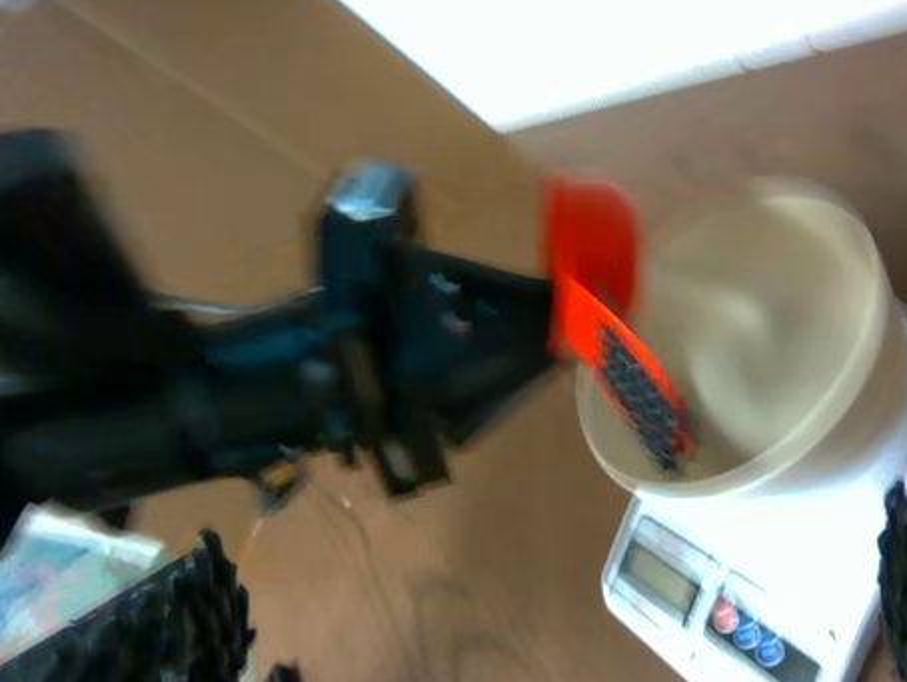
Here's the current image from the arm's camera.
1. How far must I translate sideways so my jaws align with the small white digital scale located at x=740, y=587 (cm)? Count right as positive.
10.2
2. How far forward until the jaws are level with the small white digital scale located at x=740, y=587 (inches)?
6.9
